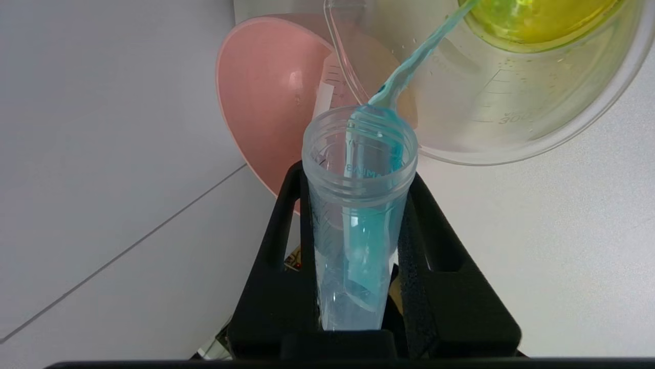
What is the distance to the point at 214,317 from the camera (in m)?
0.60

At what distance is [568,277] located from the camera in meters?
0.24

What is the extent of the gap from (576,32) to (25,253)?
15.05 inches

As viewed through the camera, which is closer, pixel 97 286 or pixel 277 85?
pixel 277 85

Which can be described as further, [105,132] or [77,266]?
[77,266]

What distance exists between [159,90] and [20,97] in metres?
0.09

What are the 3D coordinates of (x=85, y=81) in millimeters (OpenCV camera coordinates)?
(-162, -68, 222)

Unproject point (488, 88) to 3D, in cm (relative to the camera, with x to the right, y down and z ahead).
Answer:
(9.8, -5.6, 19.5)

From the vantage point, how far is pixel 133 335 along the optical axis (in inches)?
16.55

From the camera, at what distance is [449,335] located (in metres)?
0.06

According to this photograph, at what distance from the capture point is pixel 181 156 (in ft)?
1.09

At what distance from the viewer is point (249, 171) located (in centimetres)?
45.1

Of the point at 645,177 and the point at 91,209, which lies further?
the point at 91,209

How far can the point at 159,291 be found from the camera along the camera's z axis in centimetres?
41.8

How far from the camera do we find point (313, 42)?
223 mm

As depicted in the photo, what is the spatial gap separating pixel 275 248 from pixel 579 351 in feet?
1.03

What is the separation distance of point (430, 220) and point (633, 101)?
0.473ft
